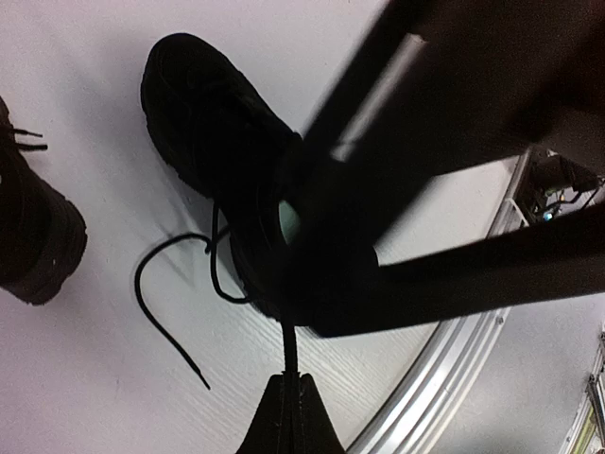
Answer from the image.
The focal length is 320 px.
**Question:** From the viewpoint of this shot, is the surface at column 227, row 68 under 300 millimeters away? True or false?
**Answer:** True

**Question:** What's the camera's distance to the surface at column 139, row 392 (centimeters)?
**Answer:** 22.3 centimeters, roughly.

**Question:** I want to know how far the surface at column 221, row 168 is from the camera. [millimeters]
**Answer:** 212 millimeters from the camera.

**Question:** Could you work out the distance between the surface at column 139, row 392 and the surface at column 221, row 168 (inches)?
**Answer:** 7.7 inches or so.

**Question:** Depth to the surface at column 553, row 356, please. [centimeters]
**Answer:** About 39.9 centimeters.

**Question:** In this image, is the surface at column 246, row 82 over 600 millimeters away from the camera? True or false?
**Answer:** False

